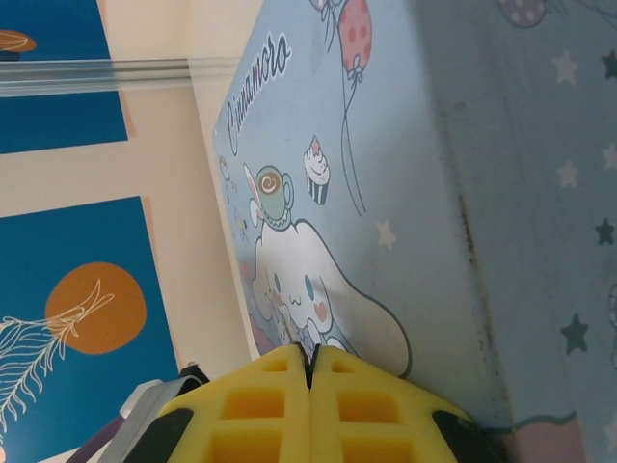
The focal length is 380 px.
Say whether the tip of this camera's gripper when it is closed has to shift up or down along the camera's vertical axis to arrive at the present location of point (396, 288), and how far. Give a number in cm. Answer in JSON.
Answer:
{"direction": "up", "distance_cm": 2.3}

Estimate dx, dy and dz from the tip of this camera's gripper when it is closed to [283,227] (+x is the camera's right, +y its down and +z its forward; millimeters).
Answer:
(-9, -35, 31)

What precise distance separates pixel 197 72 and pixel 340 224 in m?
0.628

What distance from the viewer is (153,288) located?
2.335 feet

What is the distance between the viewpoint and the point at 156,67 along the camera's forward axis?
0.725 metres

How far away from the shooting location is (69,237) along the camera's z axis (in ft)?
2.197

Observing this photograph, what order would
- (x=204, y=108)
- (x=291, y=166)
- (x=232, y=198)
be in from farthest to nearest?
(x=204, y=108)
(x=232, y=198)
(x=291, y=166)

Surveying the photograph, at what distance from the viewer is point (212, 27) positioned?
470mm

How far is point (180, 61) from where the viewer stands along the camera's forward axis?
0.737 metres

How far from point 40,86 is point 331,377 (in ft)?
2.646

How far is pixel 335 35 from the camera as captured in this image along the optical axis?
0.075 metres

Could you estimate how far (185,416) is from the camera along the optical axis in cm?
6.2

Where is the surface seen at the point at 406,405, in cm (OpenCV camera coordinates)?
(1.7, 3.0, 6.5)

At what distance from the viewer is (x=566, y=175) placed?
6.1 centimetres

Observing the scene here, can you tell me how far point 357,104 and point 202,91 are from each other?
23.77 inches

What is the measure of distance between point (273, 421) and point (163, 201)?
72.9cm

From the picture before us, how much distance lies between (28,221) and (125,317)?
0.770 feet

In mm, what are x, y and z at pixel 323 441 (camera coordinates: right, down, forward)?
(3, 31, 56)

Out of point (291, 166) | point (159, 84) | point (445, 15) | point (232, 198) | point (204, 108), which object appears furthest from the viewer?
point (159, 84)

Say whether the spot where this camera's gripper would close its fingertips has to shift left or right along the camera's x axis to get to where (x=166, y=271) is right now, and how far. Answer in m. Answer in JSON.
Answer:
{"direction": "left", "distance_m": 0.270}

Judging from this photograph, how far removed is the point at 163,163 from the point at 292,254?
2.257 ft

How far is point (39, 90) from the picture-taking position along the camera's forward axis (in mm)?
664

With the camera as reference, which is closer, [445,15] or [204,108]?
[445,15]

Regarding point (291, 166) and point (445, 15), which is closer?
point (445, 15)

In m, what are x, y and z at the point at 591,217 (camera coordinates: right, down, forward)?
(0.047, -0.002, 0.062)

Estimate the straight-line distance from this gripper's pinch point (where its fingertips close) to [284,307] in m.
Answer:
0.051

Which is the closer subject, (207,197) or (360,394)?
(360,394)
